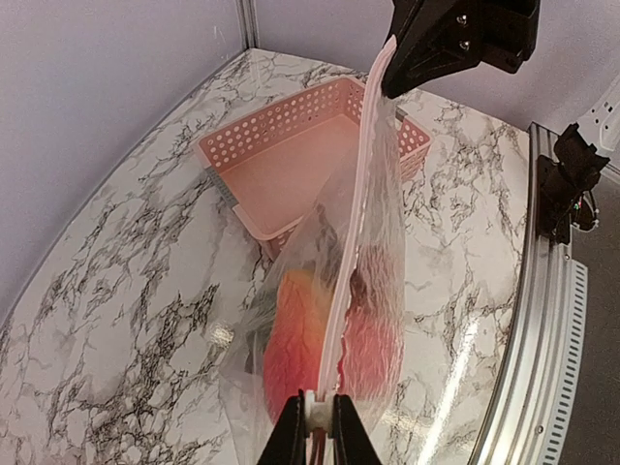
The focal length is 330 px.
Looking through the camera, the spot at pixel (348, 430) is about 0.071 m away.
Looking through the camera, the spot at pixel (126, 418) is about 0.324 m away.
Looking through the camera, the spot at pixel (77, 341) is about 0.370 m away.
